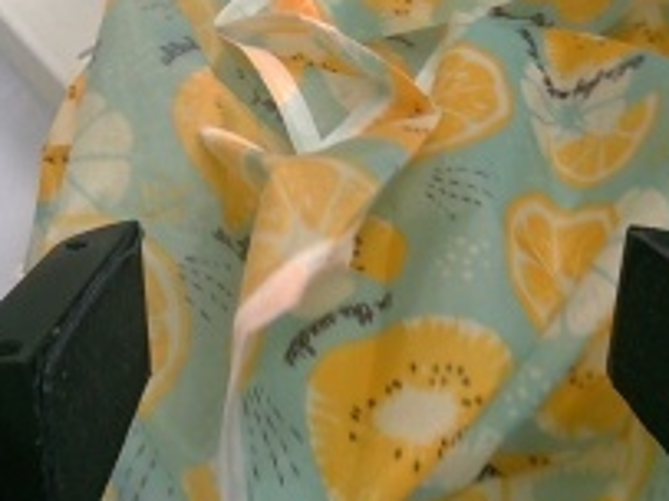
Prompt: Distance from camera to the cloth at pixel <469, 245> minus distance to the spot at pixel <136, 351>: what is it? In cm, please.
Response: 5.8 centimeters.

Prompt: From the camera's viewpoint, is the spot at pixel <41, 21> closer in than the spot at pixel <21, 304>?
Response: No.

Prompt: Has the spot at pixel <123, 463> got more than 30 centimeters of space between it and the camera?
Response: No.

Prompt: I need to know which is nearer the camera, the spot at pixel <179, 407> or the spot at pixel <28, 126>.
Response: The spot at pixel <179, 407>.

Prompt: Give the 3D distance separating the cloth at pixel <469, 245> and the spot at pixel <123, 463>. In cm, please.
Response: 8.1 centimeters.

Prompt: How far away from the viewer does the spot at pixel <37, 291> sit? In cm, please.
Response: 8.0 centimeters.

